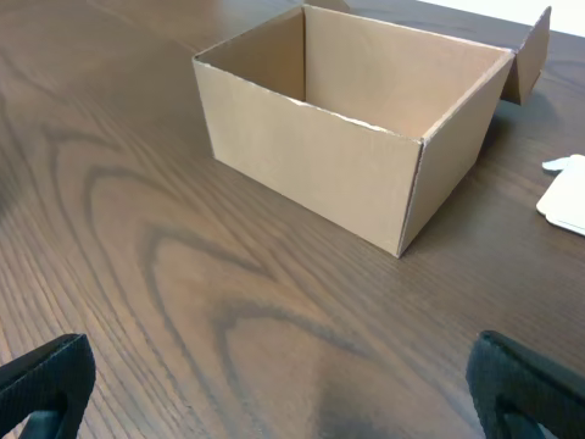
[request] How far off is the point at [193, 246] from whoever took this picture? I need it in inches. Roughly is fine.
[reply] 12
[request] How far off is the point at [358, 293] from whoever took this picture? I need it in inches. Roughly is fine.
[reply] 10
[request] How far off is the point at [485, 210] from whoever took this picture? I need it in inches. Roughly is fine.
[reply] 12
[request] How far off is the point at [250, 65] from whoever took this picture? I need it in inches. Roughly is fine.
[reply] 14
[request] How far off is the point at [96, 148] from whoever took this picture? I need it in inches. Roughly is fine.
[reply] 15
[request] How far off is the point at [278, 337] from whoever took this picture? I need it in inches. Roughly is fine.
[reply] 10
